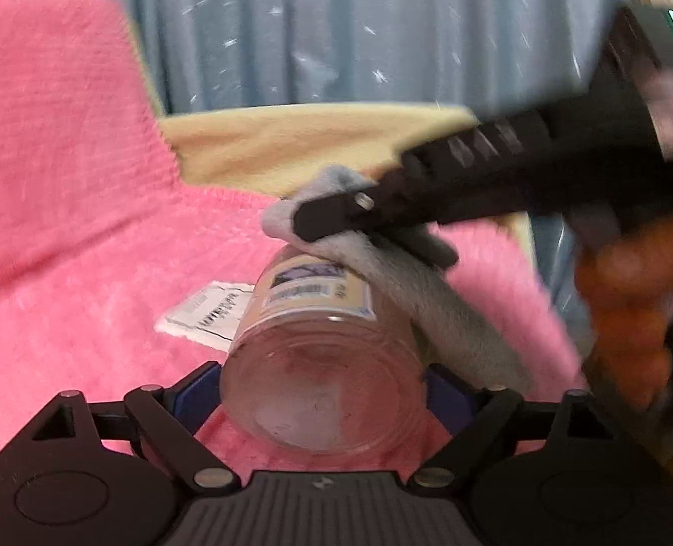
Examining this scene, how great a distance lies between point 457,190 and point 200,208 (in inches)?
18.84

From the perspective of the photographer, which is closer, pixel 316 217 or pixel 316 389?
pixel 316 389

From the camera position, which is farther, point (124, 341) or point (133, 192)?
point (133, 192)

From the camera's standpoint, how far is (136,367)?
0.209 m

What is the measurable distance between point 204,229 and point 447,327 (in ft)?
1.218

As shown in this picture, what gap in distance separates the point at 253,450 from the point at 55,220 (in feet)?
1.244

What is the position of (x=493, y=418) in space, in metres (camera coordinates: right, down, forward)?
(0.038, 0.035, 0.079)

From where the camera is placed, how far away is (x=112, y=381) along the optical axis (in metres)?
0.194

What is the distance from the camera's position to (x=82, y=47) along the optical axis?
1.235 feet

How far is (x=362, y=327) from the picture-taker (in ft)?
0.379

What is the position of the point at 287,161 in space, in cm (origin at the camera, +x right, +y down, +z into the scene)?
(-8.0, -18.2, 58.4)

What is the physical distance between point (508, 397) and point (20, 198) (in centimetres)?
46.5

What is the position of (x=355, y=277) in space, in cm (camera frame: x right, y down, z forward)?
(0.7, 0.2, 14.5)

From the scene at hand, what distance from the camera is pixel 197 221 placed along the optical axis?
1.530 feet

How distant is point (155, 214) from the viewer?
0.500m

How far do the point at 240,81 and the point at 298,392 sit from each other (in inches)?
30.41

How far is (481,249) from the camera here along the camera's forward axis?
1.360ft

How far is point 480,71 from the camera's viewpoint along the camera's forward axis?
0.600 m

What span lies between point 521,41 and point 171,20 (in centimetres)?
67.0

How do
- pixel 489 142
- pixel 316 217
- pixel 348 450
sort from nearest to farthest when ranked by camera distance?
pixel 489 142 → pixel 348 450 → pixel 316 217

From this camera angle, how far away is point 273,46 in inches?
26.02

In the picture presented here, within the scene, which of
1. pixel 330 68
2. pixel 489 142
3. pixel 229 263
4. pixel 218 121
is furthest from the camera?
pixel 330 68

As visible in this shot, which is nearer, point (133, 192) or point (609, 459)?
point (609, 459)
